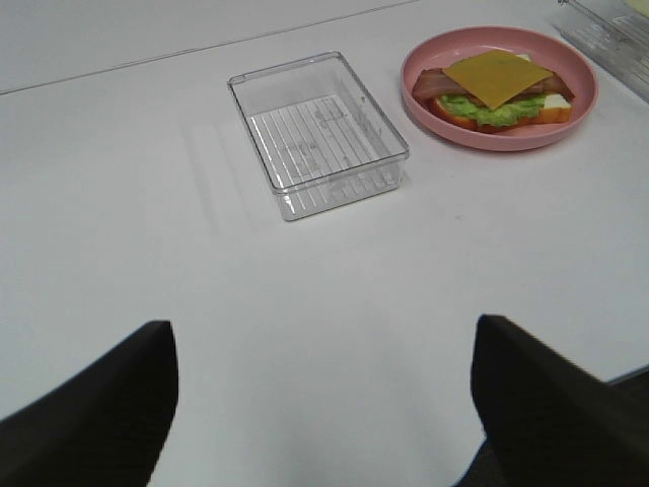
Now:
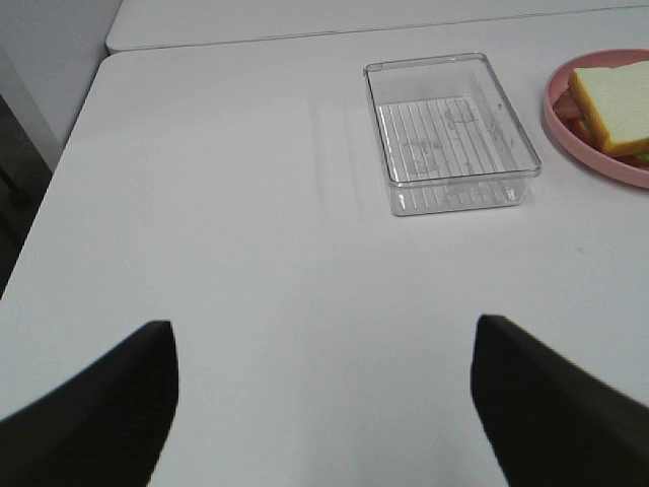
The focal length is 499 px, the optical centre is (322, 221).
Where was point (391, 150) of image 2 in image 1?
[271, 158]
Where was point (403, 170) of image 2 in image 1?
[286, 176]
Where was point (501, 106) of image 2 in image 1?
[364, 98]
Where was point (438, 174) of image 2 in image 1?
[320, 172]
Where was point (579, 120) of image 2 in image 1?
[436, 99]
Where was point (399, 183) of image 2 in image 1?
[284, 189]
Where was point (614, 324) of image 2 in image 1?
[499, 278]
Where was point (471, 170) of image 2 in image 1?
[349, 164]
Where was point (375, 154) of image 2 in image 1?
[256, 165]
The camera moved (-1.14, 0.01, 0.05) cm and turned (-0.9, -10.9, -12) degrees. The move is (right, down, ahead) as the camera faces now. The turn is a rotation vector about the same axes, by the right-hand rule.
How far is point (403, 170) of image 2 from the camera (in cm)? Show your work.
Same point in image 1: (286, 176)
Lens distortion: small
With the camera's turn undone = (286, 176) rotated by (0.9, 10.9, 12) degrees = (392, 171)
Disparity in x = 392 - 403 = -11 px
Pixels from centre = 392 - 322 = 70 px
Depth = (focal length * move right - pixels from centre * move ahead) / disparity = (499 * (-1.14) - 70 * 0.05) / (-11) = (-568.86 - 3.5) / (-11) = -572.36 / (-11) = 52.0 cm
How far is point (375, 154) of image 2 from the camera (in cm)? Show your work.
Same point in image 1: (256, 165)
Lens distortion: small
With the camera's turn undone = (256, 165) rotated by (0.9, 10.9, 12) degrees = (364, 155)
Disparity in x = 364 - 375 = -11 px
Pixels from centre = 364 - 322 = 42 px
Depth = (focal length * move right - pixels from centre * move ahead) / disparity = (499 * (-1.14) - 42 * 0.05) / (-11) = (-568.86 - 2.1) / (-11) = -570.96 / (-11) = 51.9 cm
